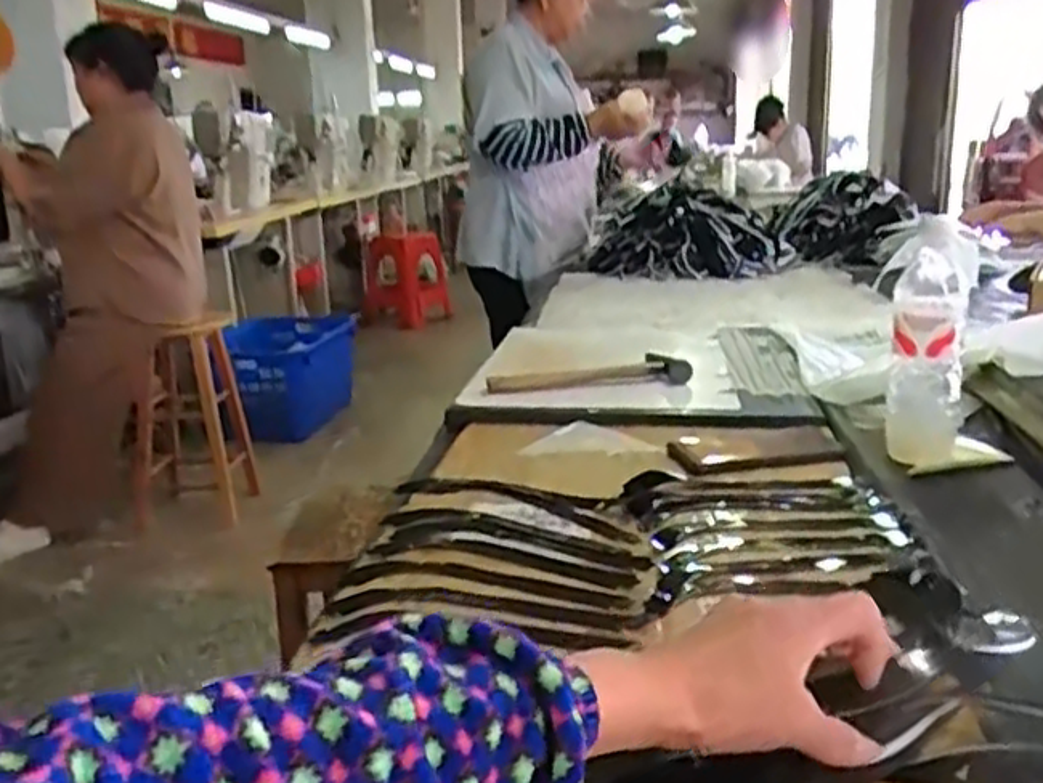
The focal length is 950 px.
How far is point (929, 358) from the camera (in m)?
0.85
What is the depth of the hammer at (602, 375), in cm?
115.8
